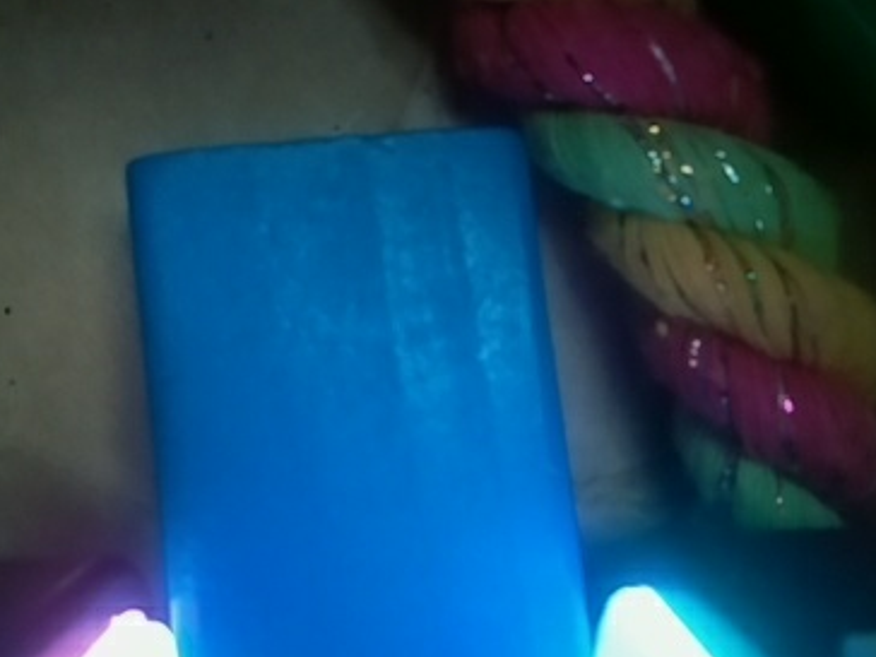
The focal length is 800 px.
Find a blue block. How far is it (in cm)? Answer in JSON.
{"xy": [371, 523], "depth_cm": 5.8}
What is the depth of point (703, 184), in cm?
6.3
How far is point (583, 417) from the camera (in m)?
0.076
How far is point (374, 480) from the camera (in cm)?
5.8
